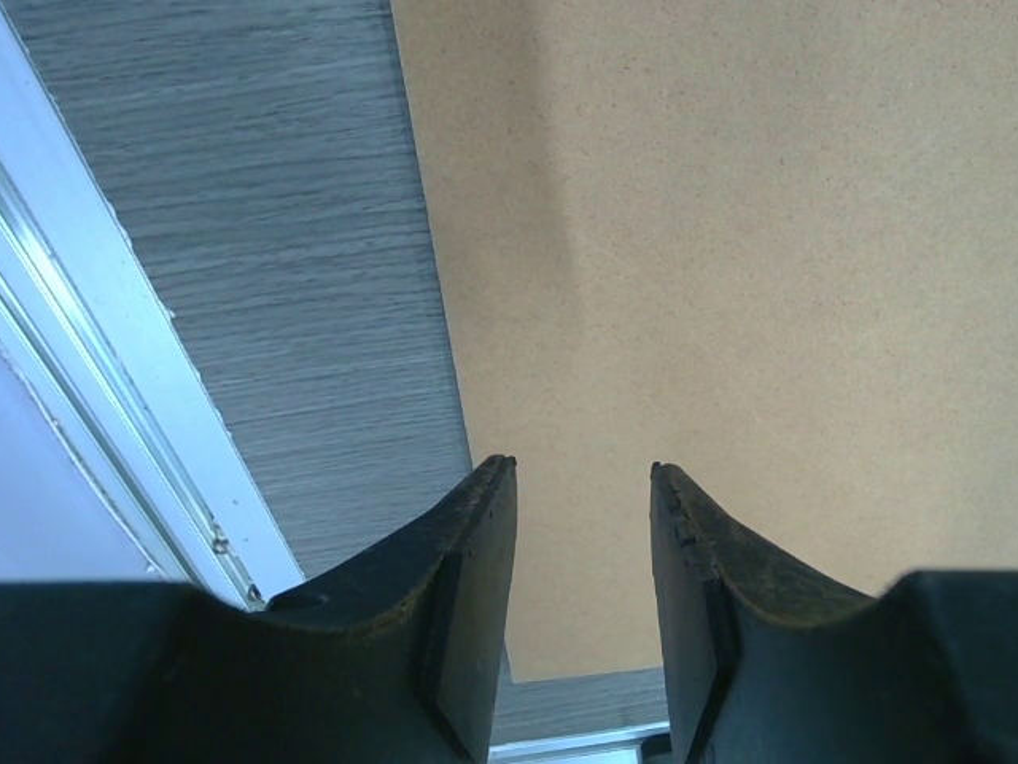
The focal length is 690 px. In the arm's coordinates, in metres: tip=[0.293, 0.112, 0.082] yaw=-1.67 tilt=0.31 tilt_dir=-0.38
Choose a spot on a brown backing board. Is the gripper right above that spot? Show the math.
Brown backing board: at (851, 237)
Spot straight below the gripper: (563, 326)
Offset right in the picture ≈ 0.083 m
Offset up in the picture ≈ 0.025 m
Picture right, in the arm's axes = (cos(yaw), sin(yaw)) = (cos(-1.67), sin(-1.67)) = (-0.099, -0.995)
Picture up, in the arm's axes = (-sin(yaw), cos(yaw)) = (0.995, -0.099)
Move = offset right * picture right + offset up * picture up = 0.083 * (-0.099, -0.995) + 0.025 * (0.995, -0.099) = (0.017, -0.085) m
Target = tip + move = (0.293, 0.112) + (0.017, -0.085) = (0.310, 0.027) m
Distance to move = sqrt(0.017^2 + (-0.085)^2) = 0.087 m
Lined up (within 0.02 m)? 0.087 >= 0.02, so no
